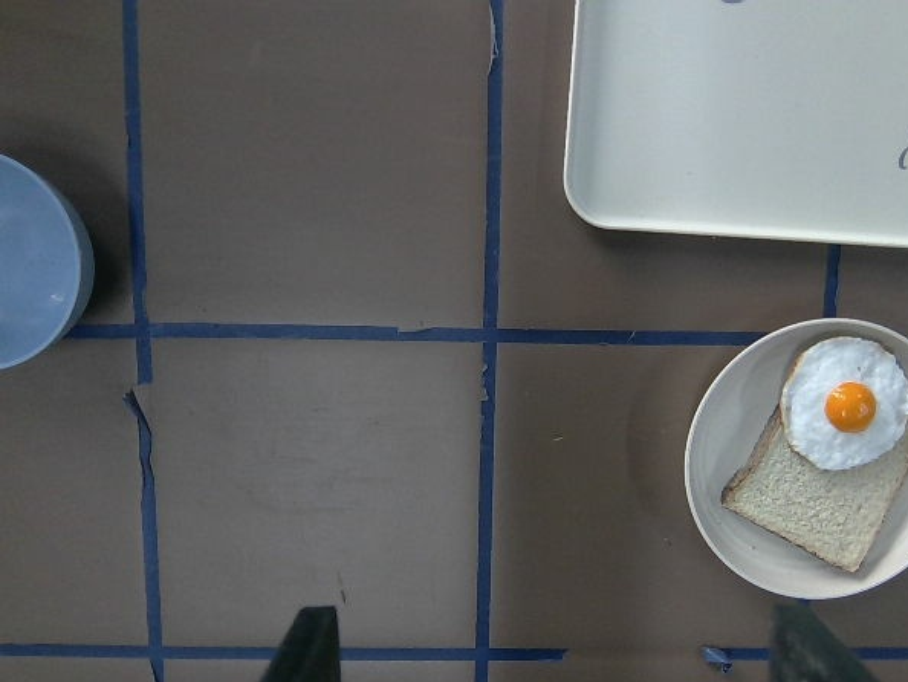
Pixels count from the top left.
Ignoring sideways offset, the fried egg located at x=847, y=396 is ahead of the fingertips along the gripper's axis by 320 mm.
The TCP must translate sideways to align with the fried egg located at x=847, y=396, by 223 mm right.
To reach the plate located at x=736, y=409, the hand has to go right.
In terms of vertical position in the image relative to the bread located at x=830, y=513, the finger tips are further down.
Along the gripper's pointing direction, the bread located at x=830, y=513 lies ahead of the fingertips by 334 mm.
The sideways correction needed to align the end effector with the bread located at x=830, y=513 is 223 mm right.
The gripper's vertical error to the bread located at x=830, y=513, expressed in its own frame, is 81 mm down.
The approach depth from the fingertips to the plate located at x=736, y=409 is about 344 mm.
